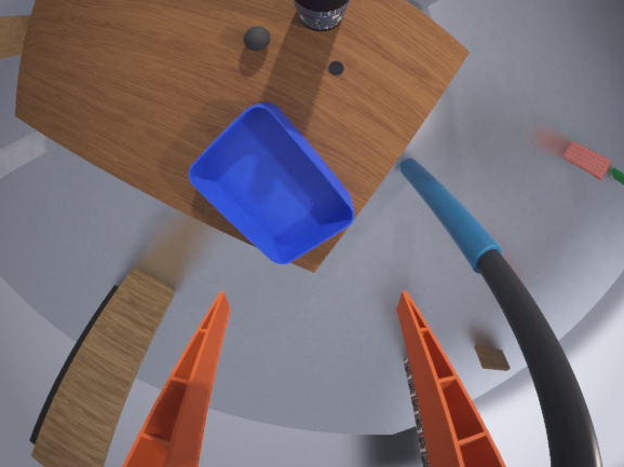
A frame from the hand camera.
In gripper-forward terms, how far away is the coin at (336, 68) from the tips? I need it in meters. Around 0.319 m forward.
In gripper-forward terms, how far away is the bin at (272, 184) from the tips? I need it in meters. Around 0.321 m forward.
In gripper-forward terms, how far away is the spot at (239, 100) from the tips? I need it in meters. Around 0.324 m forward.
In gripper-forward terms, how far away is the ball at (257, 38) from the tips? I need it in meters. Around 0.284 m forward.
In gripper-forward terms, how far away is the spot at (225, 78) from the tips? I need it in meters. Around 0.325 m forward.
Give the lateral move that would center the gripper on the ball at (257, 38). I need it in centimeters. 7.6 cm left, roughly.
